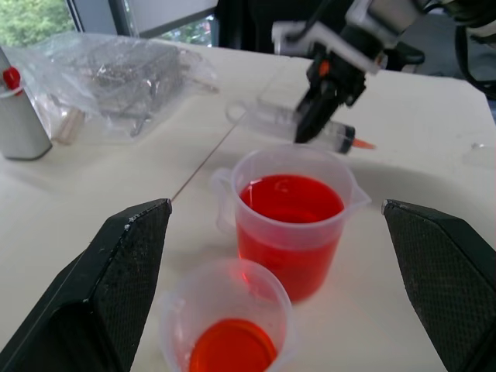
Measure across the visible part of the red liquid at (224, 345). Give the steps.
True size ≈ 5.4 cm
Opposite edges: (194, 345), (273, 345)
Apparent size = 273 − 194 = 79 px
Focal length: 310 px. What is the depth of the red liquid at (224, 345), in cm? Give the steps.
Distance from the camera = focal length × true size / apparent size = 310 × 5.4 / 79 = 21.2 cm
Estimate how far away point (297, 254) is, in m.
0.211
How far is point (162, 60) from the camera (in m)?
0.461
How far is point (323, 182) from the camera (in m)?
0.249
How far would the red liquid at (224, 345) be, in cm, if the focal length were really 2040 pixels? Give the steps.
Distance from the camera = focal length × true size / apparent size = 2040 × 5.4 / 79 = 139.4 cm
